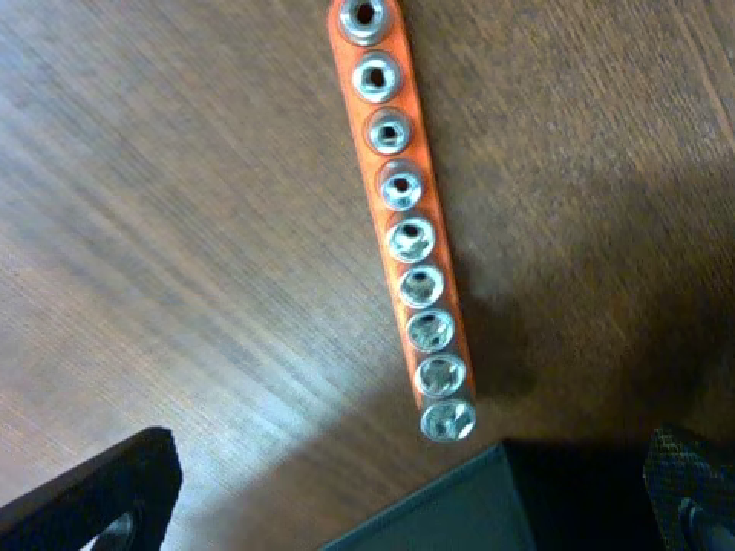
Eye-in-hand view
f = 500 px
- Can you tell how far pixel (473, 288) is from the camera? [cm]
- 14.8 centimeters
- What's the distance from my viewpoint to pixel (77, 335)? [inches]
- 6.5 inches
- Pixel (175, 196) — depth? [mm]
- 143 millimeters
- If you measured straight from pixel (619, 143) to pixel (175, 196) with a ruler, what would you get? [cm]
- 12.3 centimeters
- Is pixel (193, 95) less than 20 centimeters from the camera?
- yep
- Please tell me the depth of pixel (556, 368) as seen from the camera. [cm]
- 15.8 centimeters
